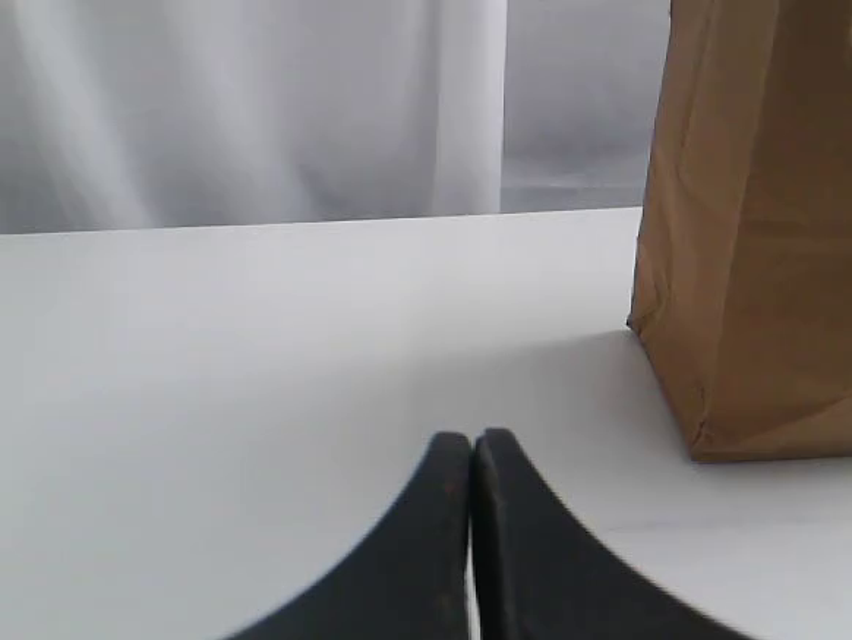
Question: The bag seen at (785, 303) right of the gripper? (yes/no)
Answer: yes

